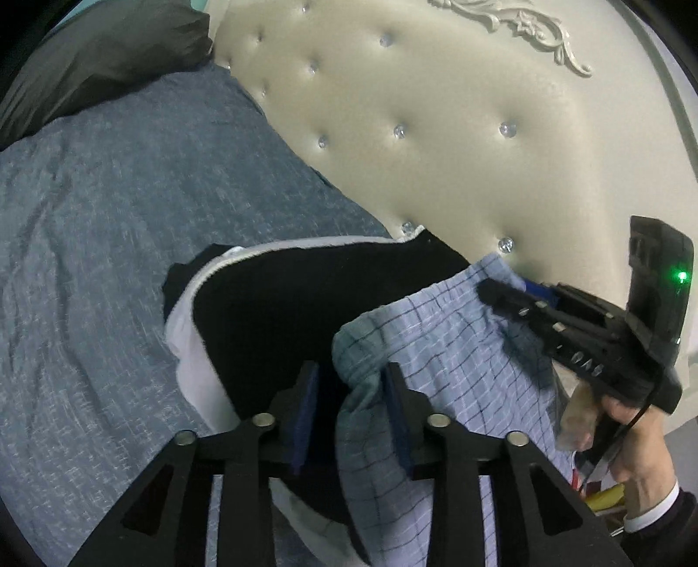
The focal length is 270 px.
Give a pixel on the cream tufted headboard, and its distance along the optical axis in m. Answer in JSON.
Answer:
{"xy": [480, 131], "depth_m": 0.227}

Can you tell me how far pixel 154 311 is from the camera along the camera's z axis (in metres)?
0.212

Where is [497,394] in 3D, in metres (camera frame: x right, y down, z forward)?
(0.091, 0.061, 0.141)

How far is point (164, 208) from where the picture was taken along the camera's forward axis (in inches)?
10.18

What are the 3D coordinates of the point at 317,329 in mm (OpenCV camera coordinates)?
(-18, 18, 143)

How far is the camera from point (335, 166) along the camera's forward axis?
37.2 cm

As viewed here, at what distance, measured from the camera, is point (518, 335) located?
16.2 centimetres

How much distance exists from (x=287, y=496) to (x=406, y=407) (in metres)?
0.097

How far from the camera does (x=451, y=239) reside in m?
0.312

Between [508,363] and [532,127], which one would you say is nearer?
[508,363]

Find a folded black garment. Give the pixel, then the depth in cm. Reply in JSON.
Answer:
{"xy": [305, 301], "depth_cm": 14.9}

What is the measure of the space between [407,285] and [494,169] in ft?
0.612

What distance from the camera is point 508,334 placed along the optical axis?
6.59 inches

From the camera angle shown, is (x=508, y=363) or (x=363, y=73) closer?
(x=508, y=363)

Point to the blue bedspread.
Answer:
(109, 218)

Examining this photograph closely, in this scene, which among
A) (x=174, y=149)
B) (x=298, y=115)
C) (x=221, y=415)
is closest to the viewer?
(x=221, y=415)

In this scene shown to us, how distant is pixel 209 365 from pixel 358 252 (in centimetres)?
12.1

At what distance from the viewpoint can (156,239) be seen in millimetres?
240

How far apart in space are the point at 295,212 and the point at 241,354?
257 mm

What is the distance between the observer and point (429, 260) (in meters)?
0.204
